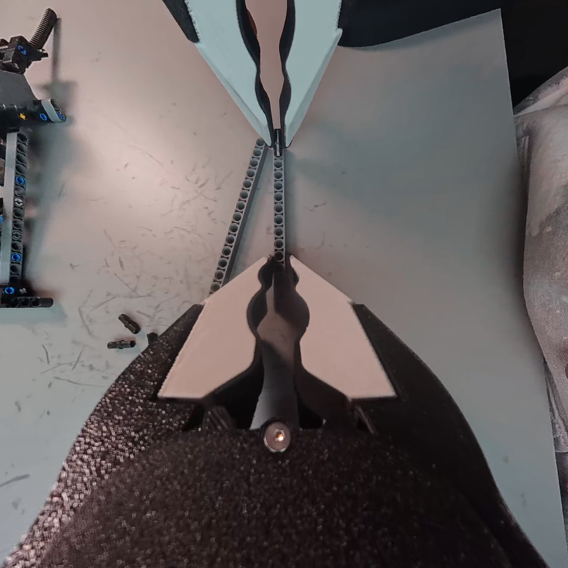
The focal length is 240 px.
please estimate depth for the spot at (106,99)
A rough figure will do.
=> 0.20 m.
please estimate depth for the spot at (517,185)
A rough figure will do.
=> 0.15 m.
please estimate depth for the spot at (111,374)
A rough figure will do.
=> 0.15 m.
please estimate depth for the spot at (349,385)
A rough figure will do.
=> 0.07 m.
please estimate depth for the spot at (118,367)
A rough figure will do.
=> 0.15 m.
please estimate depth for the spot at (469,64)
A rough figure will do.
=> 0.16 m.
